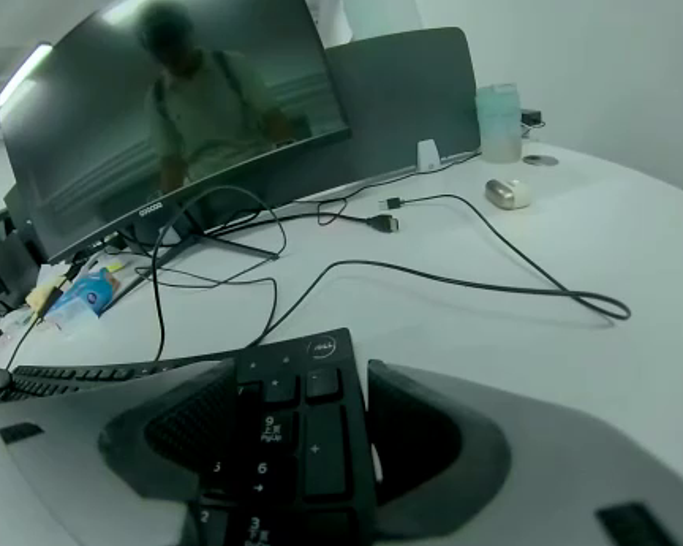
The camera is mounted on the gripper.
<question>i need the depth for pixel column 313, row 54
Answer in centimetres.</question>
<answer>22.4 centimetres</answer>
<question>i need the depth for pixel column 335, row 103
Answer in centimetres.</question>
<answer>25.8 centimetres</answer>
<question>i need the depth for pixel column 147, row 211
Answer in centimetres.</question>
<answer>26.7 centimetres</answer>
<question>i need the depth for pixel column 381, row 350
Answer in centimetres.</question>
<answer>16.0 centimetres</answer>
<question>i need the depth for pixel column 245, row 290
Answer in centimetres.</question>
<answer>24.9 centimetres</answer>
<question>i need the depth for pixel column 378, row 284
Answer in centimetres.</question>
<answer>21.2 centimetres</answer>
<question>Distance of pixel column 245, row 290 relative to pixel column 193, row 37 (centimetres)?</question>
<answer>33.6 centimetres</answer>
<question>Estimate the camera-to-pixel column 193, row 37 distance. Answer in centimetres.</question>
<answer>17.8 centimetres</answer>
